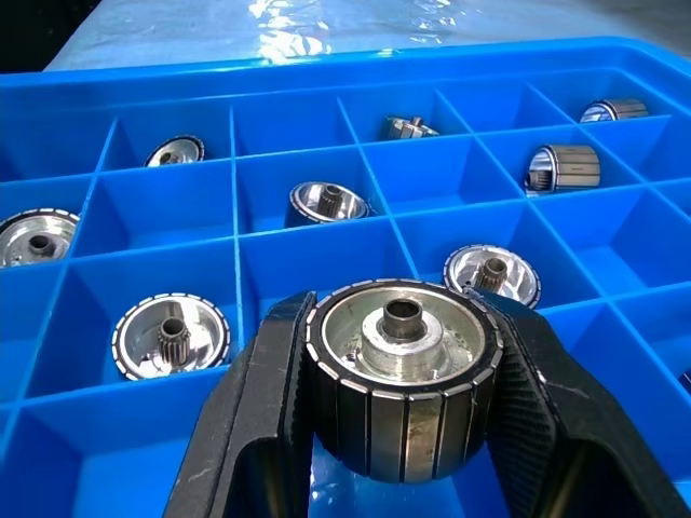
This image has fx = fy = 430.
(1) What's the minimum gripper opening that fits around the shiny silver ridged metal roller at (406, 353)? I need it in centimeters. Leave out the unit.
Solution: 3
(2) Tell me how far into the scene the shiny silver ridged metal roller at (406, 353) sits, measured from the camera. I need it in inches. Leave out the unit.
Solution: 3
